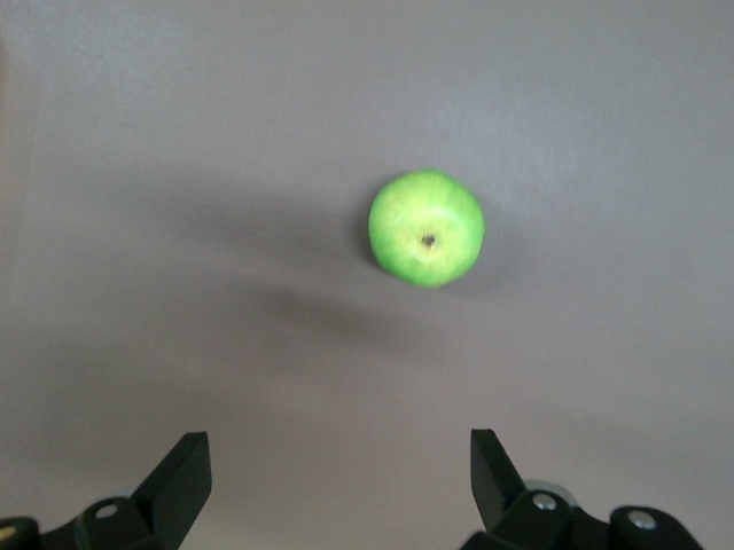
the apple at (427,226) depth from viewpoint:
0.268 metres
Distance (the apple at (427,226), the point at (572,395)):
0.197 metres
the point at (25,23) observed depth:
0.333 metres
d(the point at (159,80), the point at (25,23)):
0.110 metres
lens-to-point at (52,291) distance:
0.375 metres
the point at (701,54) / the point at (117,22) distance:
0.413 metres
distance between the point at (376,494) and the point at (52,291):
0.329 metres
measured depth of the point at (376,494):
0.385 metres
